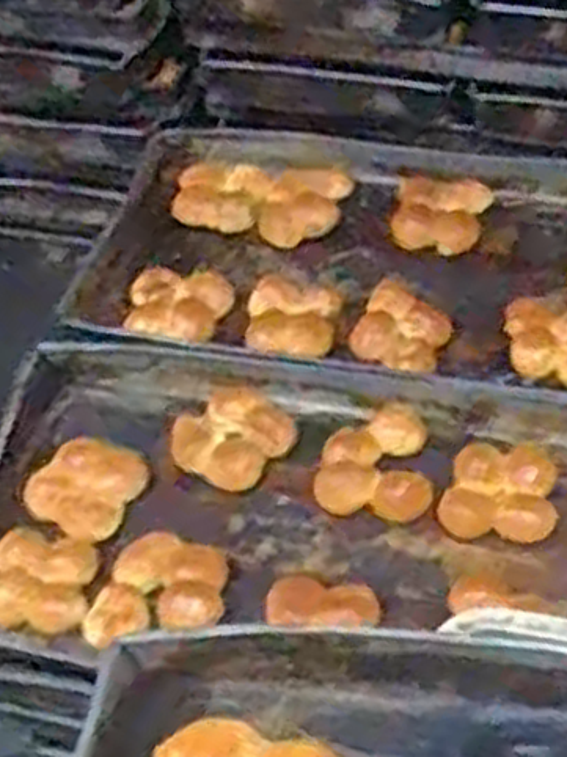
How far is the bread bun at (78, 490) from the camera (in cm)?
124.2
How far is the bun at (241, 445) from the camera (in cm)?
127.2
